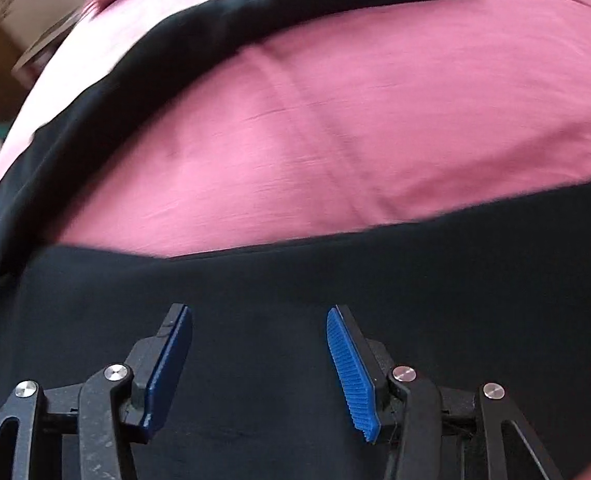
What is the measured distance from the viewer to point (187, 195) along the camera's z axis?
205mm

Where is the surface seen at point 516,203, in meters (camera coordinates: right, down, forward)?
(0.122, -0.018, 0.145)

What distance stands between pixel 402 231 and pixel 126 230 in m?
0.18

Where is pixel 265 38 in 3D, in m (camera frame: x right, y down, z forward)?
(-0.025, -0.199, 0.271)

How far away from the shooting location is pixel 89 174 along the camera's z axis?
9.49 inches

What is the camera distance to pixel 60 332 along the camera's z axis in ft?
0.58

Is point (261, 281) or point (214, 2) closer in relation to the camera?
point (261, 281)

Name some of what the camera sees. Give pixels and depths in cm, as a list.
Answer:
- pants (261, 15): 25.1 cm

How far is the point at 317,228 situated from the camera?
0.17 metres

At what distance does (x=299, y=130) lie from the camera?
0.673ft

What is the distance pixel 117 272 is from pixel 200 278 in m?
0.07

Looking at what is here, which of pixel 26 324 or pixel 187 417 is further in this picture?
pixel 26 324

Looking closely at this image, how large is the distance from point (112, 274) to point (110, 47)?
459mm

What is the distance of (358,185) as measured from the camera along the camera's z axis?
0.18 meters

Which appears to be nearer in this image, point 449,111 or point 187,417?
point 187,417

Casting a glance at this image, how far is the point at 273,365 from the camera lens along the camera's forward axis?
0.14 m

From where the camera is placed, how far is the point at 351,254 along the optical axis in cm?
16.1

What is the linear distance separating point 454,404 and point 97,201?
27.2 cm
